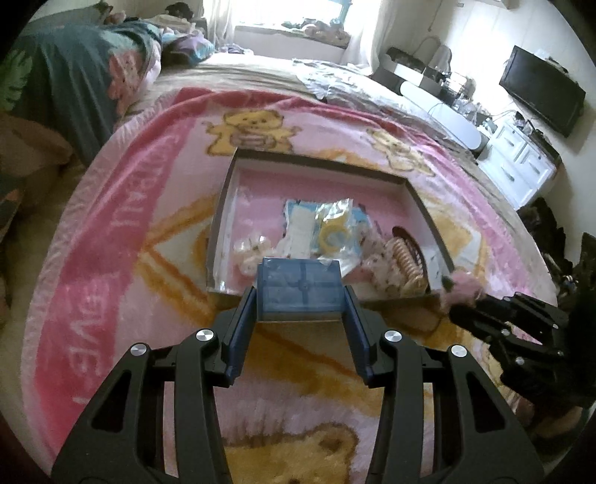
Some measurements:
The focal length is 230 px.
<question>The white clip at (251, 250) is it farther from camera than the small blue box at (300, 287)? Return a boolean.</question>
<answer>true</answer>
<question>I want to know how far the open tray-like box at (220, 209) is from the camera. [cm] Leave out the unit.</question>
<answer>24.1</answer>
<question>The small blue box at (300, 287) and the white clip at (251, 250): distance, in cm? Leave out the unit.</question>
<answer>12.4</answer>
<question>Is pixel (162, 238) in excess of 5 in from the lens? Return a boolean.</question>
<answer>true</answer>
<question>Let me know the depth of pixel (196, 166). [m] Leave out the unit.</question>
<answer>0.324</answer>
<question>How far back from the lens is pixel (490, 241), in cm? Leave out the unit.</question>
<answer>40.1</answer>
